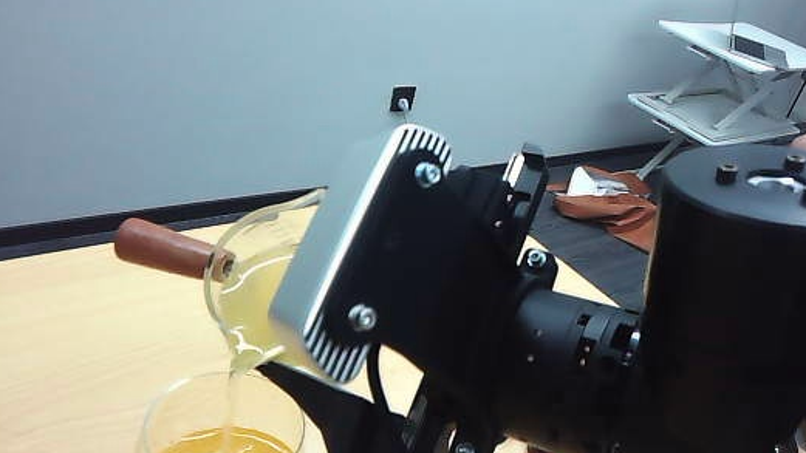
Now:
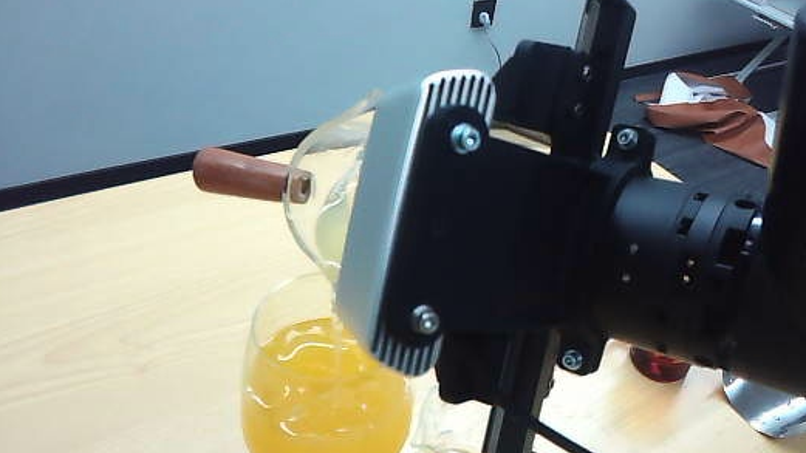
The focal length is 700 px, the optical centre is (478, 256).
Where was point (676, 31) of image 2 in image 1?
[583, 129]
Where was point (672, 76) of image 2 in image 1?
[579, 169]
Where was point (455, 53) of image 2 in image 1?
[373, 134]
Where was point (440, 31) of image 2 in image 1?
[359, 113]
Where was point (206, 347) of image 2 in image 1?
[89, 436]
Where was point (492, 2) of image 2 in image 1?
[412, 89]
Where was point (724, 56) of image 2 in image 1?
[627, 153]
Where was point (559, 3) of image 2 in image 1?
[475, 95]
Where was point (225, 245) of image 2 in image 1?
[119, 326]
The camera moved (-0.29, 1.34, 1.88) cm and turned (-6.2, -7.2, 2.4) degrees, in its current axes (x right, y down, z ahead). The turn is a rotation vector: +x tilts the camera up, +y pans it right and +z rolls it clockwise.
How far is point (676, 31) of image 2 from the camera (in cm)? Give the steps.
Same point in image 1: (583, 129)
Lens distortion: small
With the camera's turn undone = (583, 129) rotated by (6.2, 7.2, -2.4) degrees = (672, 38)
Parallax in y = 38 - 31 = 7 px, too small to triangulate
Depth ≈ 302.2 cm
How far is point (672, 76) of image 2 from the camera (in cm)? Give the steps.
Same point in image 1: (579, 169)
Lens distortion: small
With the camera's turn undone = (579, 169) rotated by (6.2, 7.2, -2.4) degrees = (668, 81)
Parallax in y = 81 - 76 = 5 px, too small to triangulate
Depth ≈ 291.7 cm
